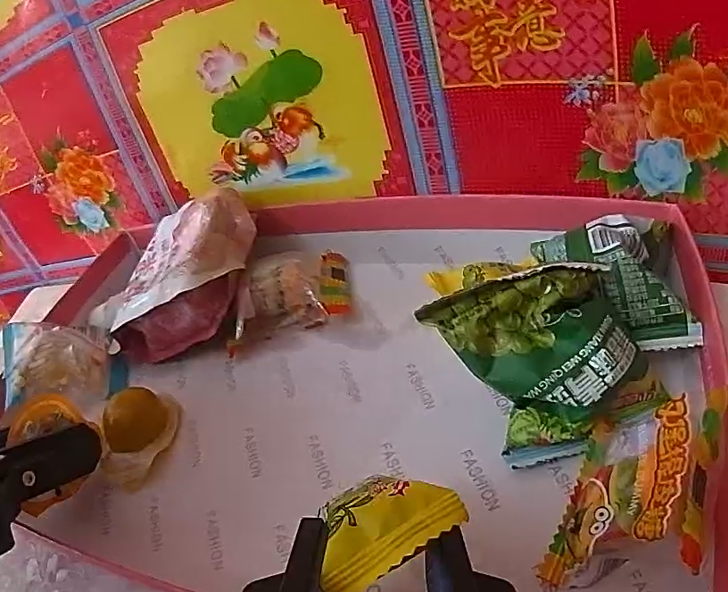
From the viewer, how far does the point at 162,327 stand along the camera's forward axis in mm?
218

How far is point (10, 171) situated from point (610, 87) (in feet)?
1.061

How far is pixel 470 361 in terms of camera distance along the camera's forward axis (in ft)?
0.506

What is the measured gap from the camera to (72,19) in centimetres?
21.0

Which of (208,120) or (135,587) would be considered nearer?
(135,587)

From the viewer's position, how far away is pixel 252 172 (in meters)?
0.248

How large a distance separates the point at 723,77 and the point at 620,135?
1.86 inches

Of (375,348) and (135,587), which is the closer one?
(135,587)

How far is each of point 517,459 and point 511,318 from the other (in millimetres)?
41

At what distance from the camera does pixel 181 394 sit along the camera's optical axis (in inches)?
8.42

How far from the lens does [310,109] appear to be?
21.9 centimetres

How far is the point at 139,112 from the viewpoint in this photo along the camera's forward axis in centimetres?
23.9

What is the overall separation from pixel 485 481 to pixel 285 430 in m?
0.072

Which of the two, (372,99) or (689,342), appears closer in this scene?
(689,342)

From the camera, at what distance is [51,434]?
161mm

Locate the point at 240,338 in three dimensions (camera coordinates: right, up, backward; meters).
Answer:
(-0.050, -0.017, -0.220)

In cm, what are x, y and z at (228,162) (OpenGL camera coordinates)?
(-6.3, 6.4, -24.8)

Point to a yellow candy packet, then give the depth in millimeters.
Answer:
[382, 521], 99 millimeters

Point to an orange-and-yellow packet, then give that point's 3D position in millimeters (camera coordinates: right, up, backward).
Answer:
(641, 499), at (63, -44, -106)

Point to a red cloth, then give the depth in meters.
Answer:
(471, 17), 0.175 meters
